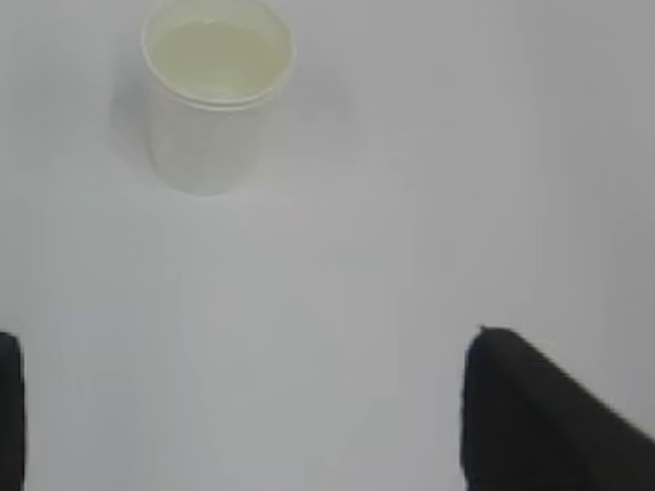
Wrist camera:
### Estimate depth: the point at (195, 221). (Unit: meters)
0.450 m.

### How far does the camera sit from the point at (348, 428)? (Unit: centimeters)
40.9 cm.

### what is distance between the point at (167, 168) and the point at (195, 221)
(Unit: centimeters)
3.0 cm.

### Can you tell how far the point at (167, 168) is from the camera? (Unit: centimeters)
44.8 cm.

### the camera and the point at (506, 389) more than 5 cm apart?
Yes.

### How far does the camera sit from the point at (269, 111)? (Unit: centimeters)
42.0 cm.

